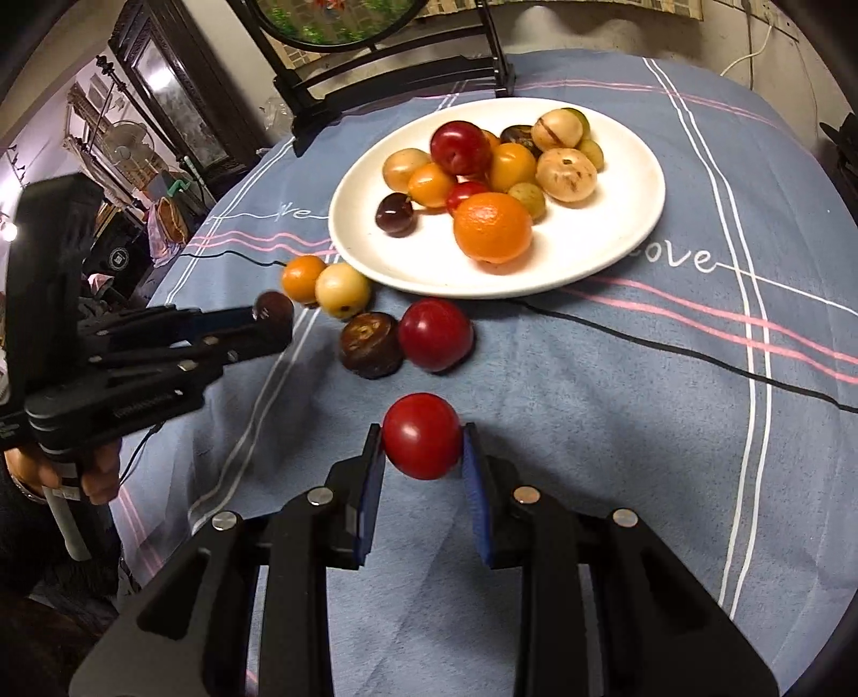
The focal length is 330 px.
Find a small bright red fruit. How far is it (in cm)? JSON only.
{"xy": [422, 436], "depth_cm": 10.6}
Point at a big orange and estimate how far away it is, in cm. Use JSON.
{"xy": [492, 227], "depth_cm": 16.2}
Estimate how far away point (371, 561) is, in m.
0.14
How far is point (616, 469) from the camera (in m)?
0.12
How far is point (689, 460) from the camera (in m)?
0.11
